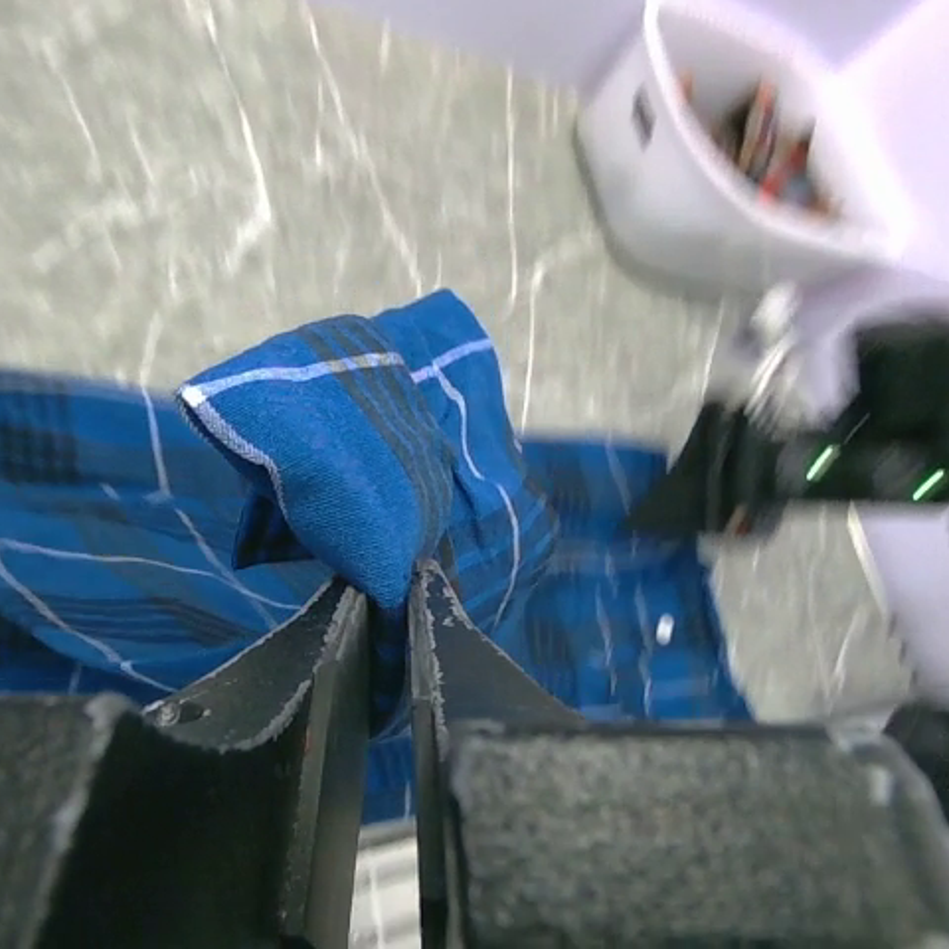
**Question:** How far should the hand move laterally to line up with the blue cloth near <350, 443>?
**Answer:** left 0.008 m

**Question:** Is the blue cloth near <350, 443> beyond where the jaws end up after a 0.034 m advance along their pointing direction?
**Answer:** no

